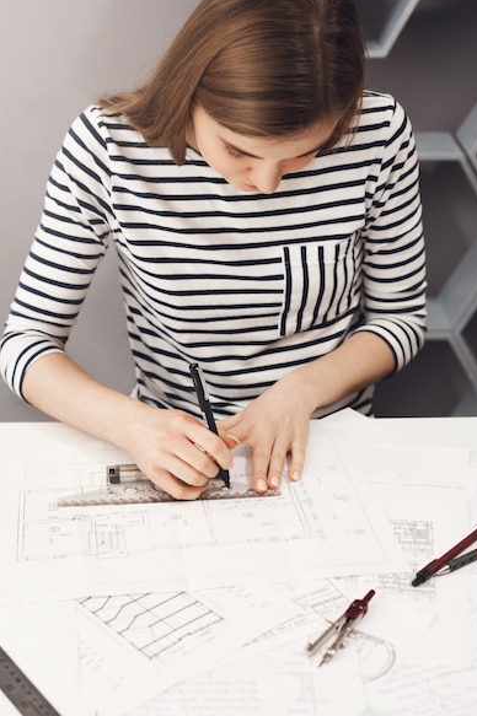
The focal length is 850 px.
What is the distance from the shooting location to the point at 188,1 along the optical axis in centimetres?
147

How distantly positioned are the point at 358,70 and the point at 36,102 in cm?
74

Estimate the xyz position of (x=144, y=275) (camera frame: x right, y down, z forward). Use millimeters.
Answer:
(-134, -117, 1212)

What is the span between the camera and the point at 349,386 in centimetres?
124

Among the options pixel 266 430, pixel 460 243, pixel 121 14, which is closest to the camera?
pixel 266 430

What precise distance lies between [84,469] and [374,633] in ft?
1.30

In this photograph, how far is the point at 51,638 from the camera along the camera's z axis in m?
0.76

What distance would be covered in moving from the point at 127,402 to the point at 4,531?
0.79ft

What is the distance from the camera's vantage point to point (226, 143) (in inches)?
38.9

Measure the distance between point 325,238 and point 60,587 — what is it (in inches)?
25.0

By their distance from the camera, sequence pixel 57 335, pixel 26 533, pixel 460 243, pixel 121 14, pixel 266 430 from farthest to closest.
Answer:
pixel 460 243, pixel 121 14, pixel 57 335, pixel 266 430, pixel 26 533

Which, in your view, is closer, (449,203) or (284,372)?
(284,372)

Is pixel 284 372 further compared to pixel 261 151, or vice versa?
pixel 284 372

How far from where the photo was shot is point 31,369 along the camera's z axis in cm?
115

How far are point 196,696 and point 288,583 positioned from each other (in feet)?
0.53

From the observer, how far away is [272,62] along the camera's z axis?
903 millimetres

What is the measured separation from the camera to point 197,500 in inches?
37.4

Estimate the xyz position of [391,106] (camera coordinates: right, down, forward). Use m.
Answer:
(0.22, -0.36, 1.20)

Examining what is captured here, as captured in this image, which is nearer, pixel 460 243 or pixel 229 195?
pixel 229 195

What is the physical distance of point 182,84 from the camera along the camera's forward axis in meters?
1.00

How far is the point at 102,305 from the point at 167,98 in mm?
711

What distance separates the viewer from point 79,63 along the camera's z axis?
1.49 meters

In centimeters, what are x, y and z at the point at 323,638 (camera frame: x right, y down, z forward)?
(8, 25, 76)
